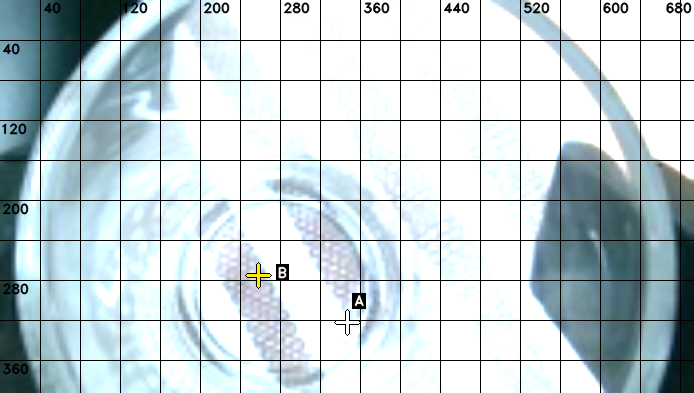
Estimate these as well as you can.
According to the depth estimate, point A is 0.172 meters from the camera.
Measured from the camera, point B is 0.171 meters away.
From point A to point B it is 0.023 meters.
